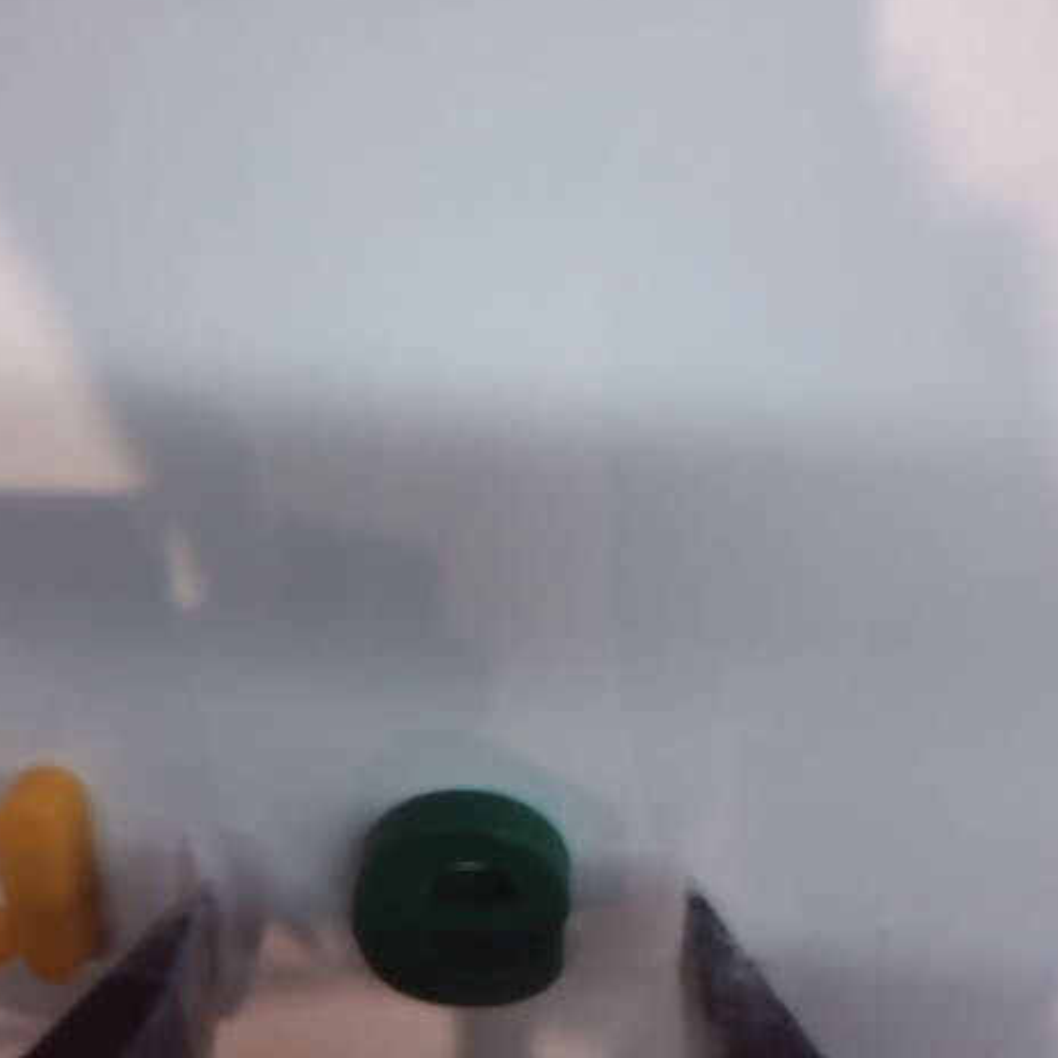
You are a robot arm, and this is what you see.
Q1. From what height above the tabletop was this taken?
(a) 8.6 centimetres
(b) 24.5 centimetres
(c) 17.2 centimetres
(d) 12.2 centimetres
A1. (a)

